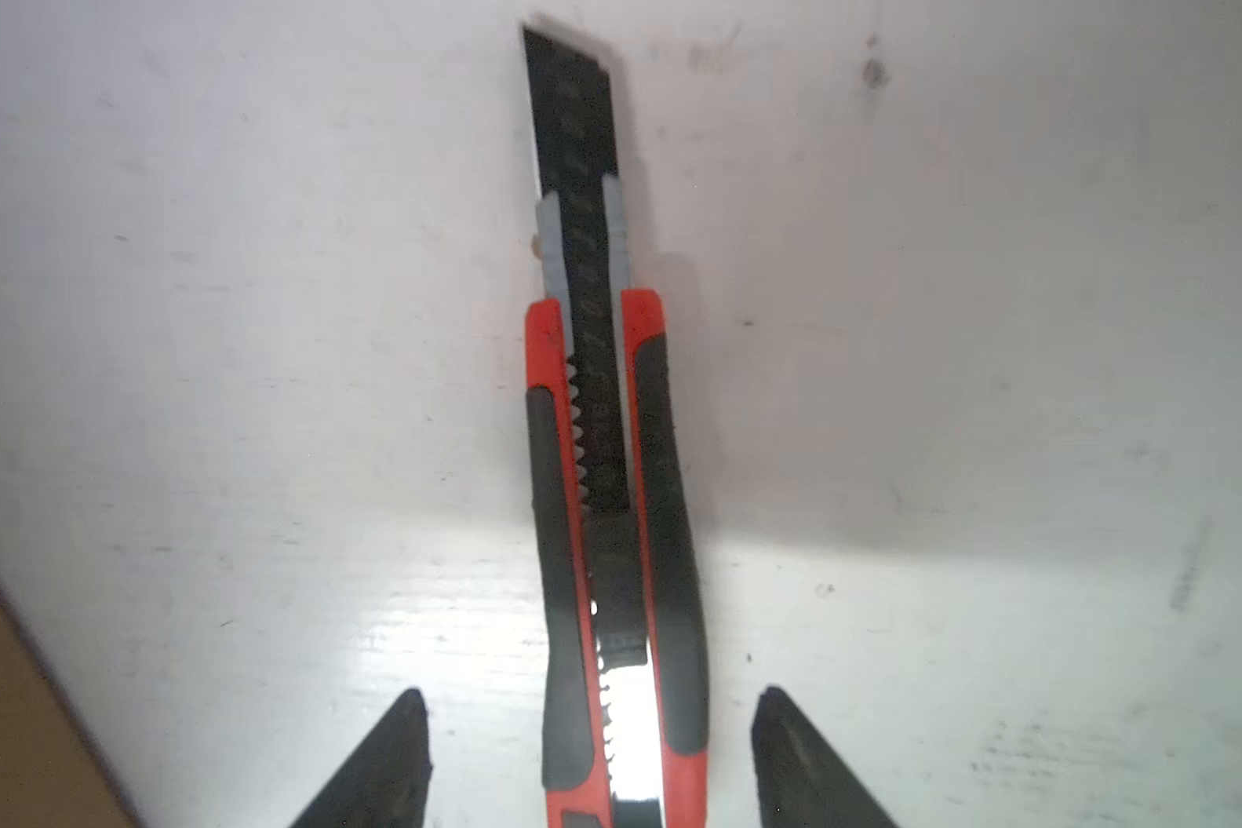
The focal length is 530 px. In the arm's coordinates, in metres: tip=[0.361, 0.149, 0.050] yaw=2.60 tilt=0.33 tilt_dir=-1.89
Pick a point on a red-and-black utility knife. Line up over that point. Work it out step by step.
Red-and-black utility knife: pixel (625, 683)
Going straight down, the gripper lands at: (596, 636)
Error right in the image ≈ 0.006 m
Error up in the image ≈ -0.013 m
Image right, in the arm's axes = (cos(yaw), sin(yaw)) = (cos(2.60), sin(2.60)) = (-0.857, 0.516)
Image up, in the arm's axes = (-sin(yaw), cos(yaw)) = (-0.516, -0.857)
Move = error right × image right + error up × image up = 0.006 × (-0.857, 0.516) + (-0.013) × (-0.516, -0.857) = (0.002, 0.014) m
New position = tip + move = (0.361, 0.149) + (0.002, 0.014) = (0.363, 0.163) m
Distance to move = √(0.002² + 0.014²) = 0.014 m
Lined up before moving (within 0.02 m)? 0.014 < 0.02, so yes
